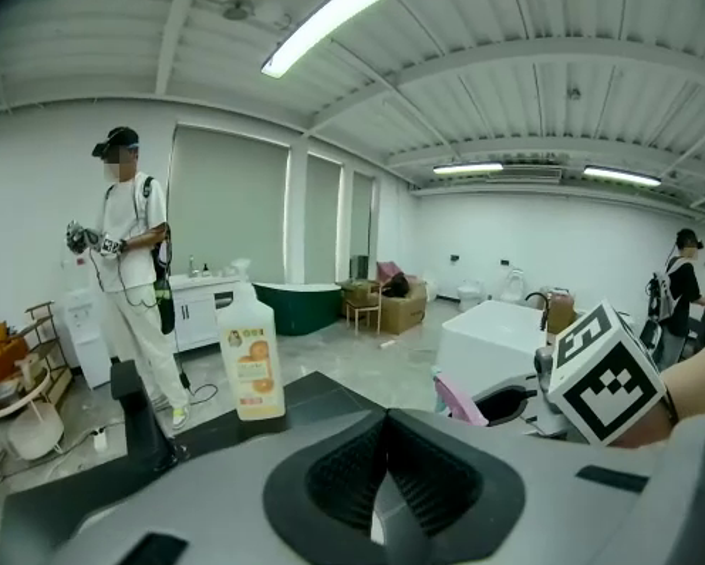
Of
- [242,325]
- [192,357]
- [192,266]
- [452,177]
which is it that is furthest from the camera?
[452,177]

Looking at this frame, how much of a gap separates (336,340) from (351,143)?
296.0 centimetres

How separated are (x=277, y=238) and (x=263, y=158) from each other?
108.5 centimetres

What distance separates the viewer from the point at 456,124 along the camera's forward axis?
2.338 m

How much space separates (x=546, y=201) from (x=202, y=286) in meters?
5.347

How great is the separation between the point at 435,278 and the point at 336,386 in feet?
15.605

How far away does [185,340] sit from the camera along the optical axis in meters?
1.758

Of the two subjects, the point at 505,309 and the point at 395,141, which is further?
the point at 395,141

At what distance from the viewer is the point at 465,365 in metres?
1.332

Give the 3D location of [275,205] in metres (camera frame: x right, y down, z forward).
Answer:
(-1.066, -1.059, 2.861)

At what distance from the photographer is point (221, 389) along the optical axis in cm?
146.5

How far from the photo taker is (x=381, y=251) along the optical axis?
4339mm

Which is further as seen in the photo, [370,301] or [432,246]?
[432,246]

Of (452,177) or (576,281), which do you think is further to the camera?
(452,177)

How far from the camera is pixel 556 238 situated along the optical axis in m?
2.931

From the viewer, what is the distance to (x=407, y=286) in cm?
294.5

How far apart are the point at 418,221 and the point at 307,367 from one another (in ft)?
14.080

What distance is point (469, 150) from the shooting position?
8.780 feet

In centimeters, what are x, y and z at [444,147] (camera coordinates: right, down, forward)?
(136.9, -216.3, 293.2)

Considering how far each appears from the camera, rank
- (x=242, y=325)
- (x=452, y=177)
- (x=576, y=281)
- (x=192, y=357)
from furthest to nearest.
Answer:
(x=452, y=177) → (x=576, y=281) → (x=192, y=357) → (x=242, y=325)

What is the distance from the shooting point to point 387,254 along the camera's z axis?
4460 mm

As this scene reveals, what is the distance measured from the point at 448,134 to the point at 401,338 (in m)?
2.964

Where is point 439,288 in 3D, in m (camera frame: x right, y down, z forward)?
(2.037, 0.107, 4.743)
